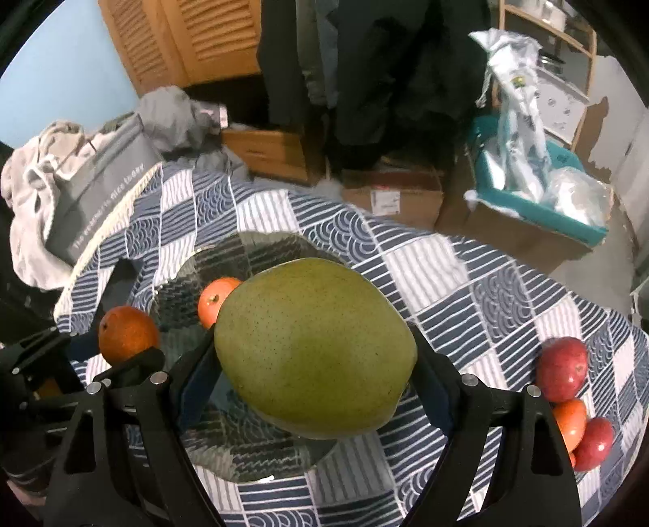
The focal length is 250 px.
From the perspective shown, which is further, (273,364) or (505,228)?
(505,228)

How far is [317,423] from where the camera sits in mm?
76

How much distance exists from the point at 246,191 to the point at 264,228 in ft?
0.229

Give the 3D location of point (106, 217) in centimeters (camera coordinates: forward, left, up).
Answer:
(37.2, 41.8, 9.0)

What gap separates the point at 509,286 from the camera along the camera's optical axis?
0.214 meters

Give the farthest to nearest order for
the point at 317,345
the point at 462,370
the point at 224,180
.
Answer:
the point at 224,180, the point at 462,370, the point at 317,345

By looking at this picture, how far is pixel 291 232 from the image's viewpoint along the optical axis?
0.286 metres

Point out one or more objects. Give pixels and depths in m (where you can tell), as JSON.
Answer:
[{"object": "blue-and-white patterned tablecloth", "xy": [466, 276], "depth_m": 0.224}, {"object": "big green-yellow mango", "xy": [314, 349], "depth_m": 0.078}, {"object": "small orange fruit", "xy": [570, 418]}]

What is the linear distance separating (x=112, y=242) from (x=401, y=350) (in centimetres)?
47.8

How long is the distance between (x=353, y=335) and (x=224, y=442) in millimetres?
222

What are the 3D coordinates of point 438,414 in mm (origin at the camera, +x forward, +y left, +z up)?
(66, -43, -52)

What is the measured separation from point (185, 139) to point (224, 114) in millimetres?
229

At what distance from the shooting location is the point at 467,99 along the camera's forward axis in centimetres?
34.0

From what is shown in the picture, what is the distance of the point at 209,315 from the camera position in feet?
0.731

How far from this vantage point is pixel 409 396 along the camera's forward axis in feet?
0.588

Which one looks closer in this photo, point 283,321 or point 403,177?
point 283,321

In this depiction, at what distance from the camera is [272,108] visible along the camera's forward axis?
50.0 cm

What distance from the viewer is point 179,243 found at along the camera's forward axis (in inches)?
13.20
